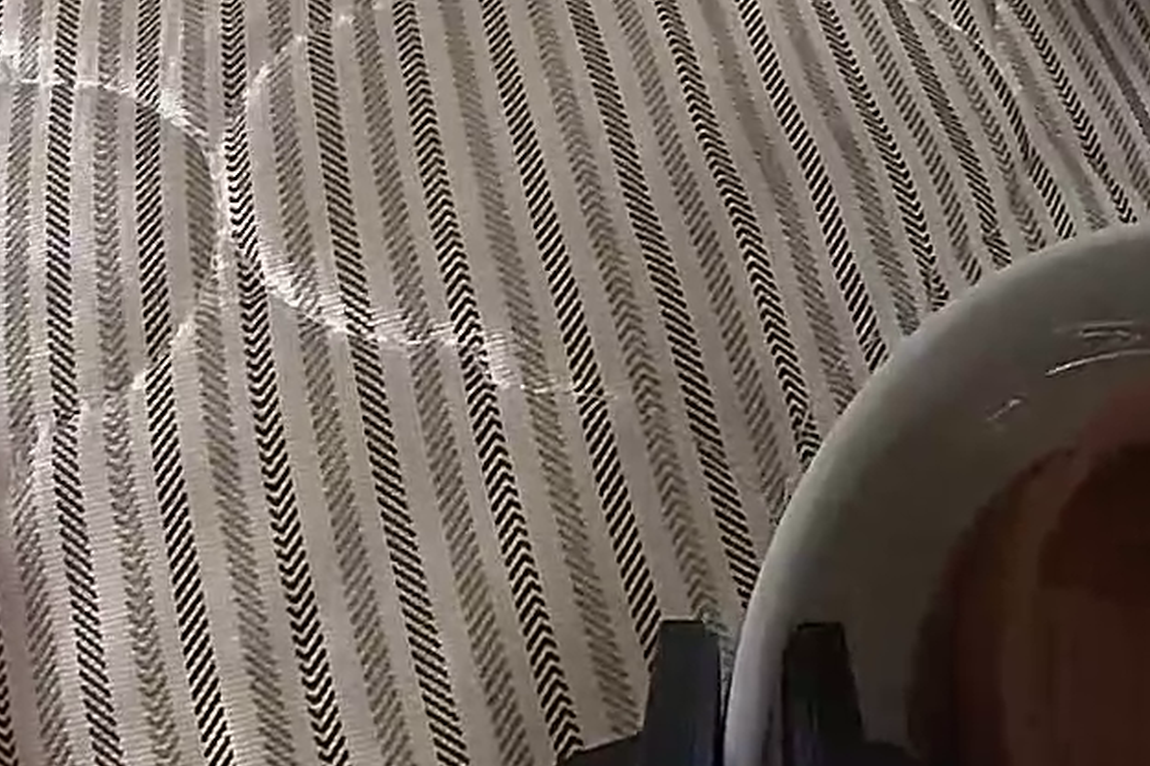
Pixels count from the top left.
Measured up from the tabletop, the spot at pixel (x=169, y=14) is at 0.0 inches.
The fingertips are 1.0 inches off the tabletop.
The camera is 6.1 inches above the tabletop.
